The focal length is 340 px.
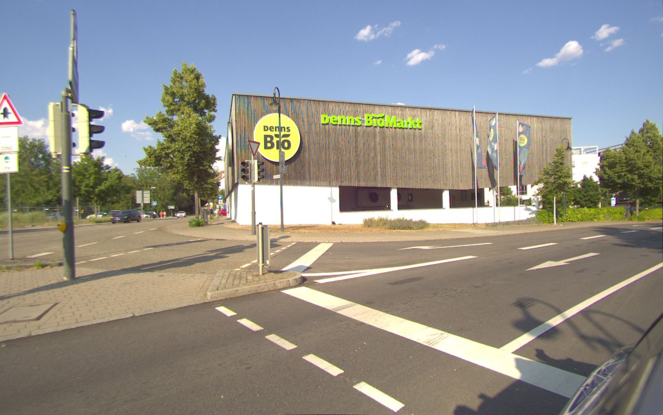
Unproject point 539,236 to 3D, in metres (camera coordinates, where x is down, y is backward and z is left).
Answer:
(1.45, -15.55, -9.66)

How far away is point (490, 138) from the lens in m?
26.2

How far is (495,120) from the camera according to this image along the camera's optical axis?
25290mm

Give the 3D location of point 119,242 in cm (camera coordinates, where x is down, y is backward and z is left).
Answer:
(144, -1314, 795)

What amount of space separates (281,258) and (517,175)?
84.8ft

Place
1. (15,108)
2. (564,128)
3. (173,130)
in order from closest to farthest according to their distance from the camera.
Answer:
(15,108), (173,130), (564,128)

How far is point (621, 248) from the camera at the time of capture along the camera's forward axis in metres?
11.8

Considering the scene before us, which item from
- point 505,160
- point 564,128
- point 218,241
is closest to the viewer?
point 218,241

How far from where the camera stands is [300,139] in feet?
74.0

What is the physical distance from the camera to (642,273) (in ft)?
24.4

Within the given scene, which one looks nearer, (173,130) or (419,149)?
(173,130)

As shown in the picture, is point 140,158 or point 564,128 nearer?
point 140,158

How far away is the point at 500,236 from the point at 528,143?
1525cm

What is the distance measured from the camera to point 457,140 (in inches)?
1049

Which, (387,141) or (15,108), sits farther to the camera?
(387,141)

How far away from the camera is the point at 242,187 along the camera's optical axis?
71.4 feet

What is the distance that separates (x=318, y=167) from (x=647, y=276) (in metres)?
18.0

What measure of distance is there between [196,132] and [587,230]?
22554mm

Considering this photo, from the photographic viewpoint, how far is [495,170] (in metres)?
27.7

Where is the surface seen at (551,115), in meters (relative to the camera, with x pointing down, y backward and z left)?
(-7.34, -29.65, -19.46)

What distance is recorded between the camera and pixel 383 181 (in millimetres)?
24672

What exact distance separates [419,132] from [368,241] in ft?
48.4

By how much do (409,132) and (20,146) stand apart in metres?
22.1
